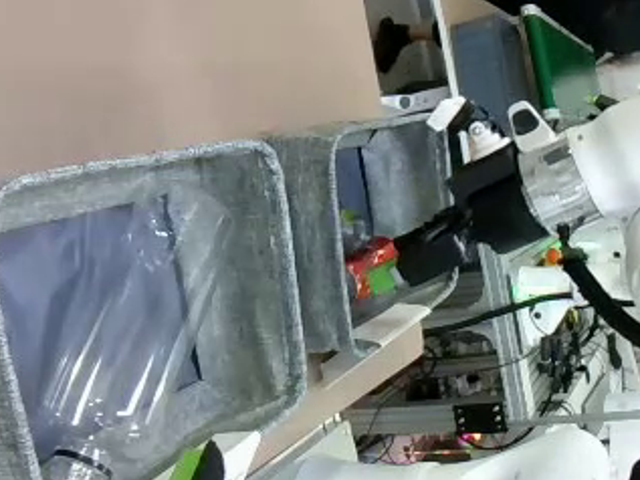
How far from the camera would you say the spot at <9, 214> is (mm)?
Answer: approximately 417 mm
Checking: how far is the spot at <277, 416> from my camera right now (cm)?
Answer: approximately 52.5 cm
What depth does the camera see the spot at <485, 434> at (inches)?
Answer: approximately 59.8 in
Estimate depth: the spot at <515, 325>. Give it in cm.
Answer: approximately 138.7 cm
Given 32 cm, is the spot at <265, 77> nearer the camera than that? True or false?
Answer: false
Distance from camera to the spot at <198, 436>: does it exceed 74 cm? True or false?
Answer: false
